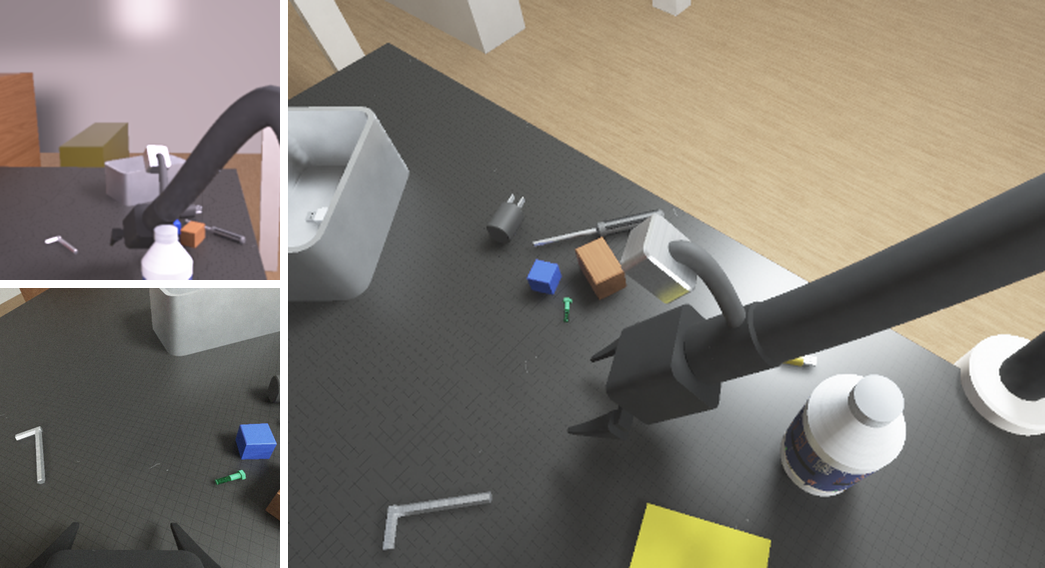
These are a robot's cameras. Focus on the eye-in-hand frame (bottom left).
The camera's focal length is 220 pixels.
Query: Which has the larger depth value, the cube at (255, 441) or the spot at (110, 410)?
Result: spot at (110, 410)
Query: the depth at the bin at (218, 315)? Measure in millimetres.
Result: 317
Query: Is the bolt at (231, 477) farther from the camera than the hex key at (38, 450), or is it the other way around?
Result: hex key
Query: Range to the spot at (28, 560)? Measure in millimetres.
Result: 179
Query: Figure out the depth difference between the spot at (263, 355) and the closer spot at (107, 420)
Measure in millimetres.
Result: 46
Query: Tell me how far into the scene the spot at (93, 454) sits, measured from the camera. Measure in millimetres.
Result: 244
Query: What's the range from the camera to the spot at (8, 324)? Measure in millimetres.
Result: 564
